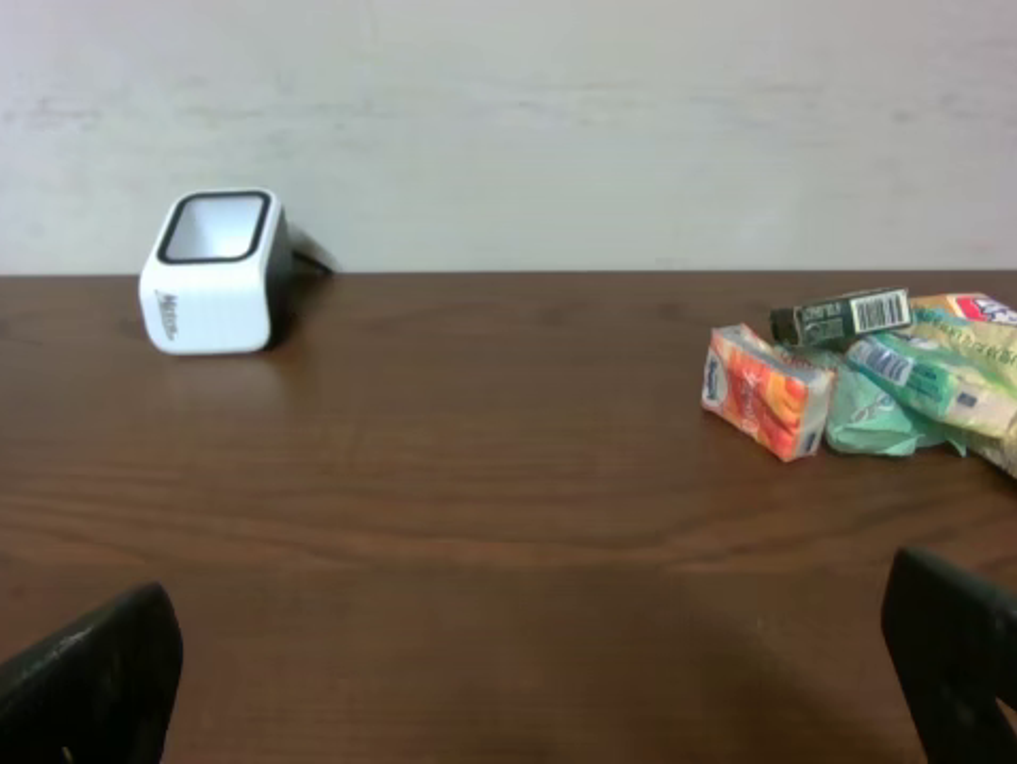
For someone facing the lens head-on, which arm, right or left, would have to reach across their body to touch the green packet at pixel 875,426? right
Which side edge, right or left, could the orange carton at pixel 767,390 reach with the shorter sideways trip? right
